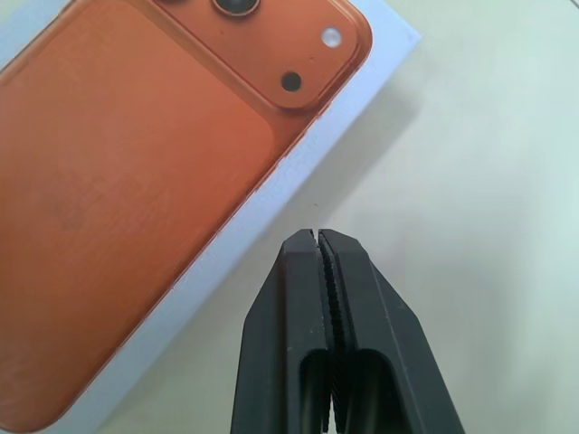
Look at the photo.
distance from camera to the surface at x=217, y=28? That's 11.5 cm.
How far away from the viewer does the surface at x=84, y=80 sit? Its depth is about 11.3 cm.
Camera distance of the surface at x=328, y=54? Approximately 11.8 cm.
If I drew a straight line from the surface at x=216, y=73 to the surface at x=328, y=54, how long would it be? That's roughly 3.8 cm.
Distance of the surface at x=188, y=294 relative to the surface at x=236, y=72? About 7.2 cm, straight-line.
